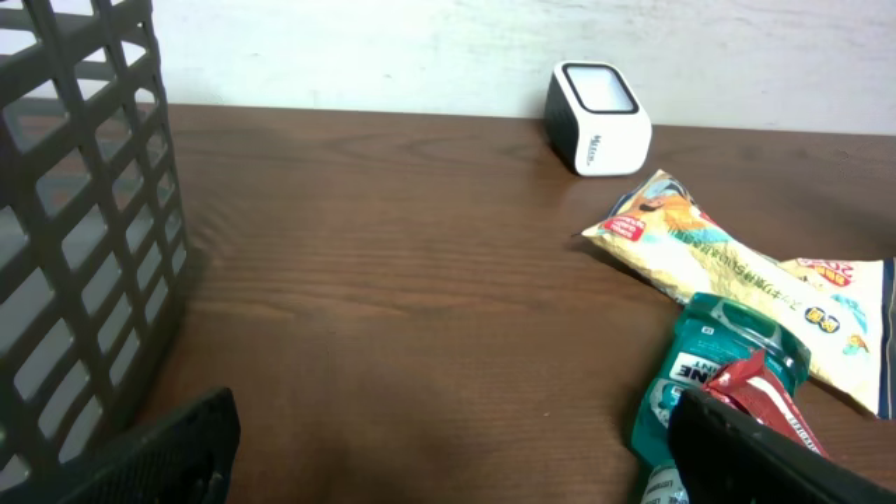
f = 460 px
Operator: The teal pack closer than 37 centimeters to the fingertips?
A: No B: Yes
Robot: B
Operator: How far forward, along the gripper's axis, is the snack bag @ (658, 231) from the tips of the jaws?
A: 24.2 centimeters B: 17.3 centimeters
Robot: A
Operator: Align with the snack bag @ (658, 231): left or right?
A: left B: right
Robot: B
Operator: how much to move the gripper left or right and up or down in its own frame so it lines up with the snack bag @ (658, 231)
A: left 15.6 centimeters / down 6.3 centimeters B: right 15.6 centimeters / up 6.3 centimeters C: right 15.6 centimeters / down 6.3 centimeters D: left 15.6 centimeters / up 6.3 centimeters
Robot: C
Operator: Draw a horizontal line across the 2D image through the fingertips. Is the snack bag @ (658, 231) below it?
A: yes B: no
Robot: B
